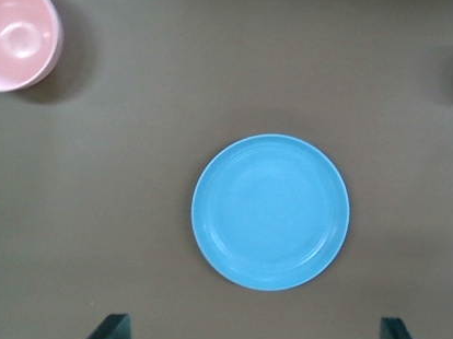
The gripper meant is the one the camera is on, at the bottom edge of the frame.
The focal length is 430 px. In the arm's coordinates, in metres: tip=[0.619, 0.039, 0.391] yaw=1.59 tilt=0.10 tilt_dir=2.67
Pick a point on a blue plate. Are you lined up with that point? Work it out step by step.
Blue plate: pixel (270, 205)
Where the gripper would land: (263, 210)
Gap right in the picture ≈ 0.009 m
Gap up in the picture ≈ 0.007 m
Picture right, in the arm's axes = (cos(yaw), sin(yaw)) = (cos(1.59), sin(1.59)) = (-0.019, 1.000)
Picture up, in the arm's axes = (-sin(yaw), cos(yaw)) = (-1.000, -0.019)
Move = gap right × picture right + gap up × picture up = 0.009 × (-0.019, 1.000) + 0.007 × (-1.000, -0.019) = (-0.007, 0.009) m
Goal = tip + move = (0.619, 0.039) + (-0.007, 0.009) = (0.612, 0.048) m
Length of the move = √((-0.007)² + 0.009²) = 0.011 m
Lined up (within 0.02 m)? 0.011 < 0.02, so yes
